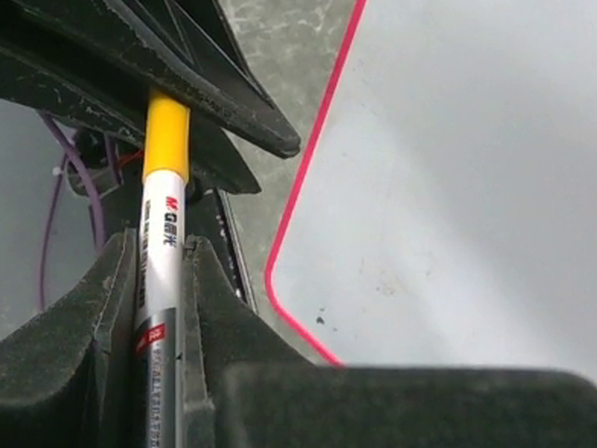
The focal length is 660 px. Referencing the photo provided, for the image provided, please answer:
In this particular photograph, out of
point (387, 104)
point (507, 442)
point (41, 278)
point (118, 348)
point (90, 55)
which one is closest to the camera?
point (507, 442)

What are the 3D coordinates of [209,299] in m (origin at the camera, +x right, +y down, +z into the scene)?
(-0.014, 0.011, 0.101)

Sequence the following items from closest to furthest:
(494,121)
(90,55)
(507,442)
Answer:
(507,442) < (90,55) < (494,121)

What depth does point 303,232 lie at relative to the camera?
42.1 cm

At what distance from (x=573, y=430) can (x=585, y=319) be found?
0.985 feet

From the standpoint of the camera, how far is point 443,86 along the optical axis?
1.115 ft

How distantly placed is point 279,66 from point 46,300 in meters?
0.294

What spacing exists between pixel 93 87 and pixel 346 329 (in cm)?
26.7

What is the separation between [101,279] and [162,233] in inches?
1.29

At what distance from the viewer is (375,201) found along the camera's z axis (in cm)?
38.1

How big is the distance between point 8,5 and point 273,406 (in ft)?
0.534

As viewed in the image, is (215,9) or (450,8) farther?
(450,8)

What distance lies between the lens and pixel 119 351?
0.099m

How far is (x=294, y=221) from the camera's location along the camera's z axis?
1.394 ft

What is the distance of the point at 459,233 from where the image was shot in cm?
34.8

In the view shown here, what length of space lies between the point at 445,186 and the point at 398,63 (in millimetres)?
69

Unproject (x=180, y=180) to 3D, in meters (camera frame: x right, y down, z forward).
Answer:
(-0.029, -0.010, 0.157)

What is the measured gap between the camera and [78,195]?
1.965 ft

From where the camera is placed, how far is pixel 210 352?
0.270 ft

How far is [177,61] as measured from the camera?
176mm

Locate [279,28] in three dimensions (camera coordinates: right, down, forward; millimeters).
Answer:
(-17, -166, 556)

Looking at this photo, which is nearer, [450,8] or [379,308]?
[450,8]

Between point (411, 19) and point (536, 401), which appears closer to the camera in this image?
point (536, 401)
